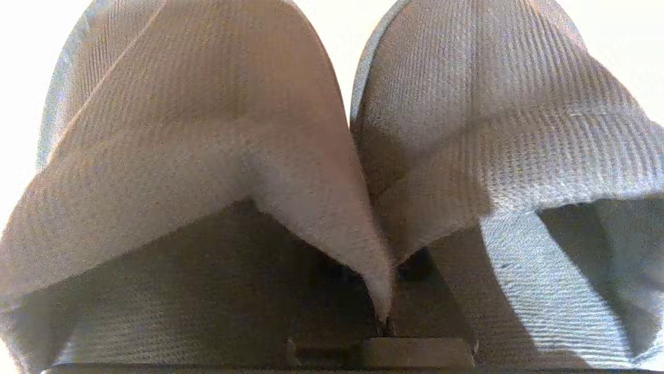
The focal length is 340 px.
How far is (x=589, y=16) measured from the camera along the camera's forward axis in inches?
10.71

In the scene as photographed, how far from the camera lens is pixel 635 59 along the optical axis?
0.919 ft

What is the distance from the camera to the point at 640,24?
27.5 centimetres
